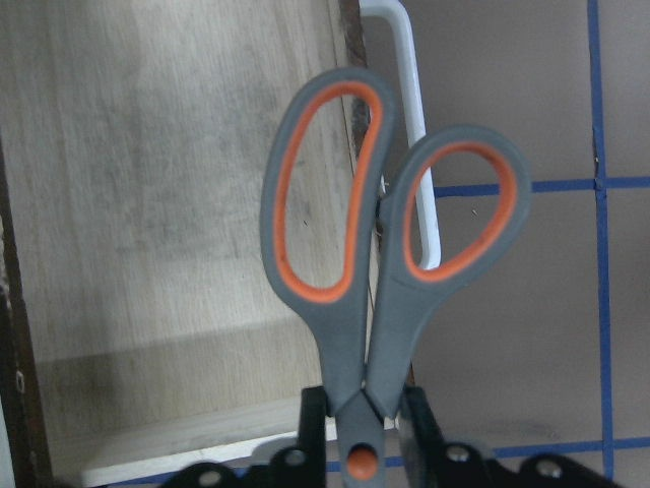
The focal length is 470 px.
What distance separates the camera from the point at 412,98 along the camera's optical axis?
0.268 metres

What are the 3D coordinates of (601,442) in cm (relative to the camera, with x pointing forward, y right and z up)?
(43.7, 25.6, -18.3)

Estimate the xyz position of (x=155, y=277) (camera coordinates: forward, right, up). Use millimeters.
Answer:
(293, -106, -19)

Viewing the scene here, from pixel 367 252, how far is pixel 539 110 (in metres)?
0.348

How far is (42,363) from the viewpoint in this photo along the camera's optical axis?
0.943 feet

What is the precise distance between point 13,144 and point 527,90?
0.395 m

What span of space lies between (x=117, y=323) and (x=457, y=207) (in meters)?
0.289

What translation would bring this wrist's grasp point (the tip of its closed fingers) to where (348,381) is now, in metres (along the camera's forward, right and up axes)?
(-0.014, -0.005, 0.016)

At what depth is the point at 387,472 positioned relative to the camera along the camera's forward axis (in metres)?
0.323

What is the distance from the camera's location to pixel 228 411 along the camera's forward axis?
30.0 centimetres

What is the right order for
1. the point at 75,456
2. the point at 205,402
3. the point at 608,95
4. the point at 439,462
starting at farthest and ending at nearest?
1. the point at 608,95
2. the point at 205,402
3. the point at 75,456
4. the point at 439,462

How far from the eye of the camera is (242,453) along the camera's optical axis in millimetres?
256

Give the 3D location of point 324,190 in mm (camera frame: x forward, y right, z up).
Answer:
(302, -1, 35)

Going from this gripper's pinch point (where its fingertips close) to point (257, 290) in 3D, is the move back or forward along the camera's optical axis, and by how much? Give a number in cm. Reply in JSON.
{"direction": "forward", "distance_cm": 14.0}

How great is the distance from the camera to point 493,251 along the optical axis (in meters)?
0.140

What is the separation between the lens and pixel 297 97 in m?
0.141

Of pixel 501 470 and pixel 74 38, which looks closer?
pixel 501 470

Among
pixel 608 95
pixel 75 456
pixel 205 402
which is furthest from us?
pixel 608 95

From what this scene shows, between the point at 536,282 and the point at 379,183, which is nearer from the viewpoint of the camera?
the point at 379,183

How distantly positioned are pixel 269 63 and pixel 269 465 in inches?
9.70

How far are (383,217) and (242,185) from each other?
172mm

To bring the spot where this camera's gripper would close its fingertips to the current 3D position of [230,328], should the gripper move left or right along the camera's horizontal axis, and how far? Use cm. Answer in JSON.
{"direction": "left", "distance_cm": 7.3}

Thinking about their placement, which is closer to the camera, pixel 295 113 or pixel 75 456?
pixel 295 113

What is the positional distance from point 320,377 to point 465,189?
217 millimetres

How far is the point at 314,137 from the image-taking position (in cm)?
29.8

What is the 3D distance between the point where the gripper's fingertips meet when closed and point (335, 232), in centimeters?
15.9

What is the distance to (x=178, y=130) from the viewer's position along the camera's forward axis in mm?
289
